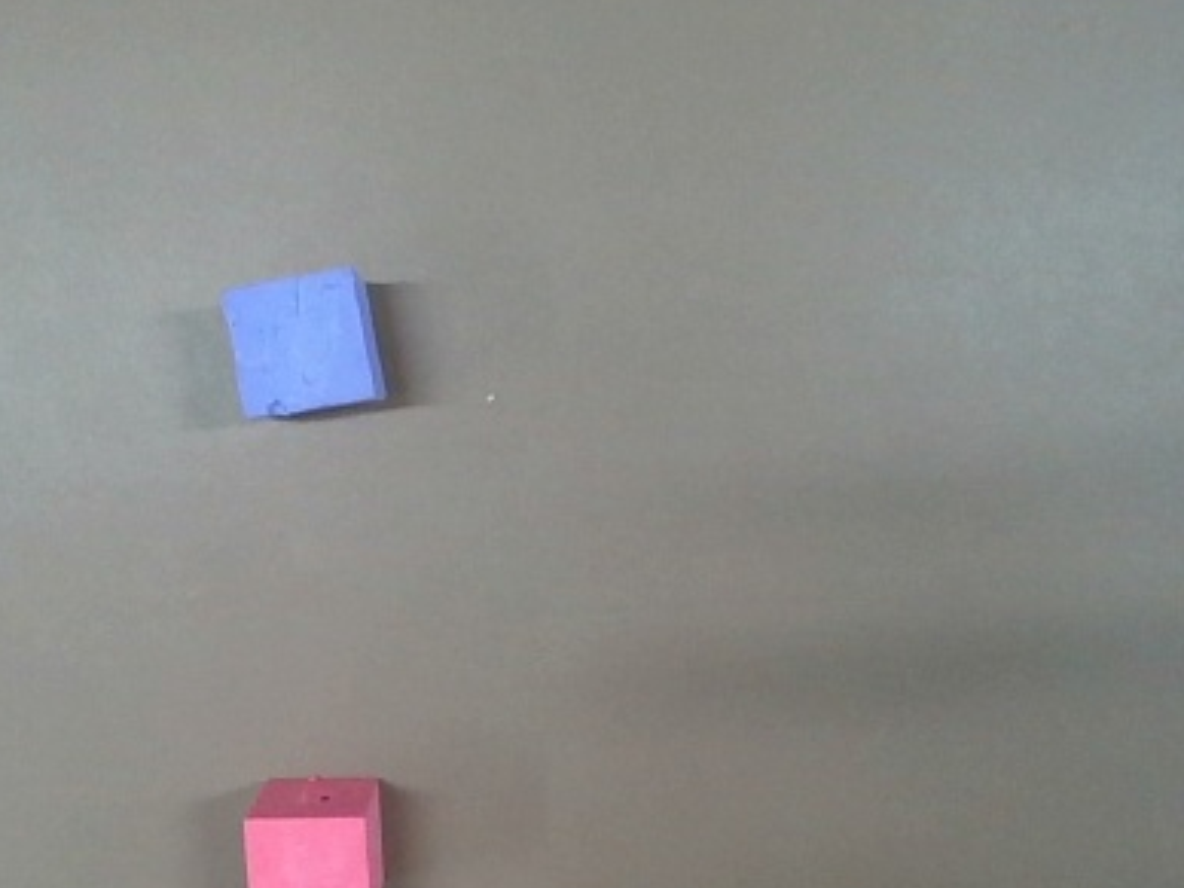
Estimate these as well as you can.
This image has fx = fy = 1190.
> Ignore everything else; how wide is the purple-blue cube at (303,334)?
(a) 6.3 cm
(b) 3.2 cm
a
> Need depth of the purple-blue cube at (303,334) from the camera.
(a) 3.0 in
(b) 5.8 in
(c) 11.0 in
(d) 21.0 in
d
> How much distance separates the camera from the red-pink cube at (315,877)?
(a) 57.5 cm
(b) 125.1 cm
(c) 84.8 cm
a
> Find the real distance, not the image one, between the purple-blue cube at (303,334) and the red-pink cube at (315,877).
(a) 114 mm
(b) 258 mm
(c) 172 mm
b
